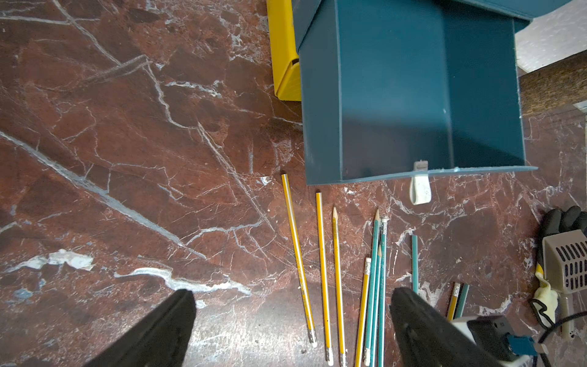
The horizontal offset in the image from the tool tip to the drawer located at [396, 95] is 10.7 centimeters right.
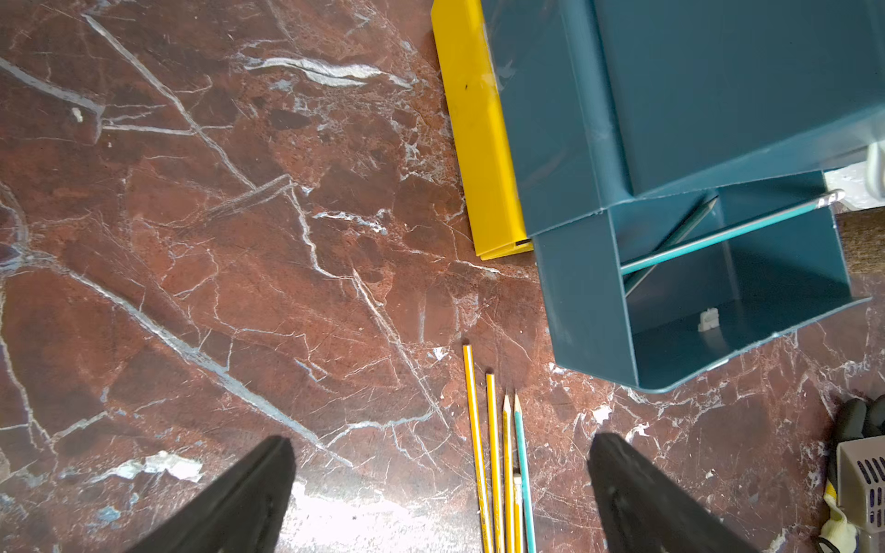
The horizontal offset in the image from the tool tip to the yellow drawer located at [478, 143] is 2.7 centimeters right.
